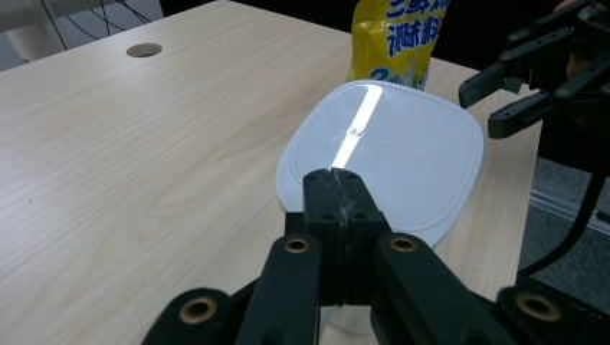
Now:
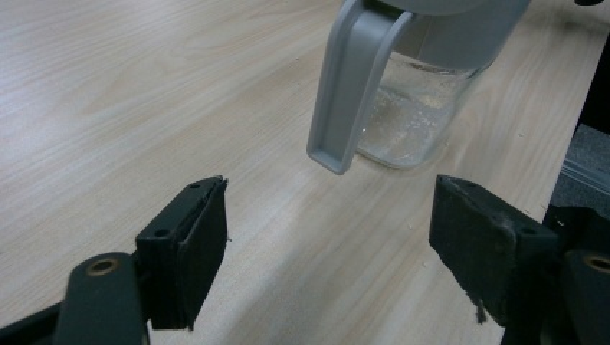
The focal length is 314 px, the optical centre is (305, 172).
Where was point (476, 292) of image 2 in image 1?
on the gripper
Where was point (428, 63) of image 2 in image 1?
hidden
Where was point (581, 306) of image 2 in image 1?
on the gripper
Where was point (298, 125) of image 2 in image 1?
hidden
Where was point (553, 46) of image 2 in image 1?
[496, 152]
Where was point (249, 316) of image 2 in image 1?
out of view
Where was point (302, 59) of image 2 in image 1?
[269, 205]
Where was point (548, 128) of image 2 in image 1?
[497, 255]
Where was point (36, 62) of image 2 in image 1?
[15, 247]
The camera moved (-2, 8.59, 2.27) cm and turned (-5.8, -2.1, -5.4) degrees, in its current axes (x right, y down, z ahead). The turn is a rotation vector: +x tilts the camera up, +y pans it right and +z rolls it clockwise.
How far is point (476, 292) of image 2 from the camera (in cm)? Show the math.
In image 1: it moves with the camera, so can't triangulate
Estimated depth ≈ 7.7 cm
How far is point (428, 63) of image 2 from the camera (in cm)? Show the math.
In image 1: hidden, so can't triangulate
Estimated depth ≈ 12.4 cm
